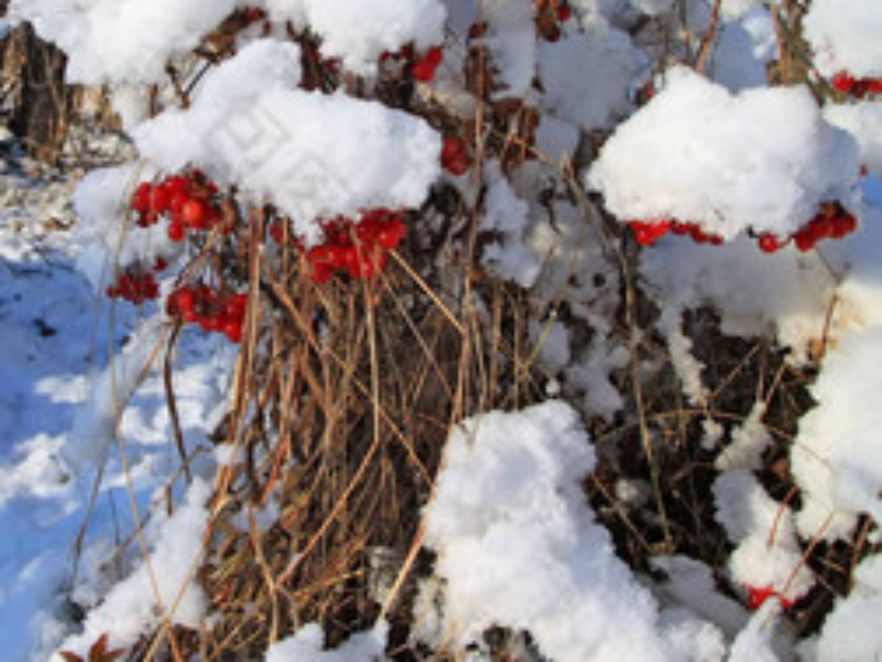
the cluster of red berry seen at (768, 239) or the spot at pixel (610, 327) in front: cluster of red berry seen at (768, 239)
distance camera to the spot at pixel (565, 117) (millimeters): 880
the spot at pixel (281, 264) distance from lens (millimeters): 826
